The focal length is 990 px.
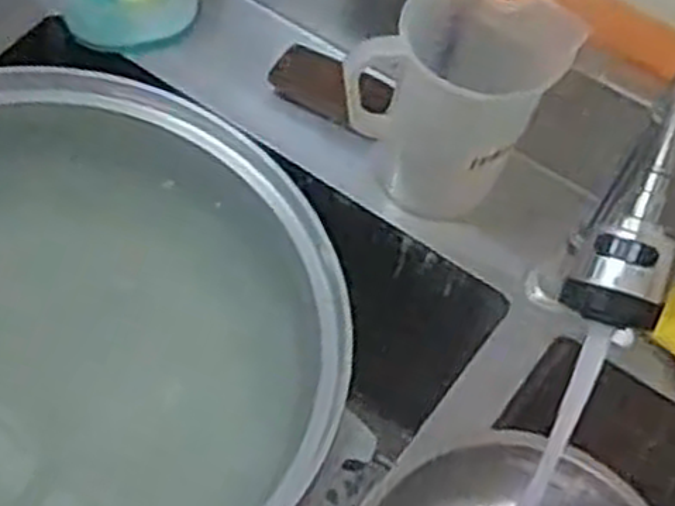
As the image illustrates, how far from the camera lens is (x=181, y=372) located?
0.839 metres

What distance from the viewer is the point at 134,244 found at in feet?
2.704

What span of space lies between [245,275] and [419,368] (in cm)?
16.4

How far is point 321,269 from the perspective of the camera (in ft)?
2.535

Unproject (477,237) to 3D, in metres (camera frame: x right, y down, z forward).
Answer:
(0.110, -0.011, 0.850)

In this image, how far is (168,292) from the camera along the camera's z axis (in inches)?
32.82

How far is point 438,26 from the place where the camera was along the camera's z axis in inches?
30.78

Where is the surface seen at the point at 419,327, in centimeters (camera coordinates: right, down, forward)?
(6.4, 6.4, 84.5)

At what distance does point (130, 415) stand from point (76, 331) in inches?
3.37

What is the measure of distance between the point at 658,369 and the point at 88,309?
1.485ft

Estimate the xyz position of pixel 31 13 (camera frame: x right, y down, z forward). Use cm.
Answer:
(-28.6, -22.4, 90.1)

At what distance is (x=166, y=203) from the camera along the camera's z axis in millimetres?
826

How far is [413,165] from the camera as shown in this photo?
852 millimetres

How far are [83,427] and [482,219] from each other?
0.378 m

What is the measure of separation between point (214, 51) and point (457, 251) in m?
0.287

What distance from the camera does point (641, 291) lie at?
53.2cm

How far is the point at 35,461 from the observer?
2.611 feet

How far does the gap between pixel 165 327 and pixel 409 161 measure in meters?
0.248
